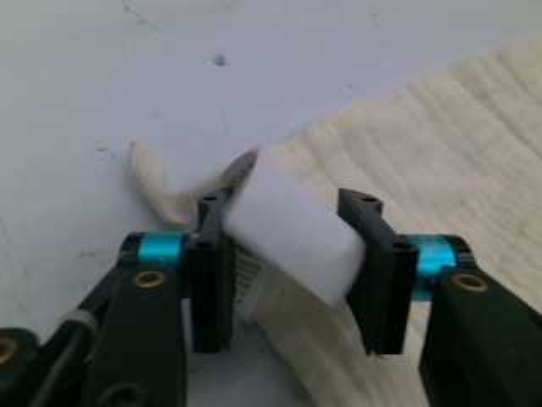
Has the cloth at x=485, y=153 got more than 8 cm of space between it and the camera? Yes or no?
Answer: Yes
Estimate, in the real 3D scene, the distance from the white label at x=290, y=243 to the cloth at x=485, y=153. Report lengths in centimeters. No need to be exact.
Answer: approx 12 cm
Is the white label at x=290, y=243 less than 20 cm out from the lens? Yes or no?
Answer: Yes
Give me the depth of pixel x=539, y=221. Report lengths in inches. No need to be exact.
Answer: Depth: 6 in.
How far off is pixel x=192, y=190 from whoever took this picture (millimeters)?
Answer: Somewhere near 119 mm.
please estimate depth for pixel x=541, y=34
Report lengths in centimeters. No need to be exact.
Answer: It's roughly 20 cm from the lens.
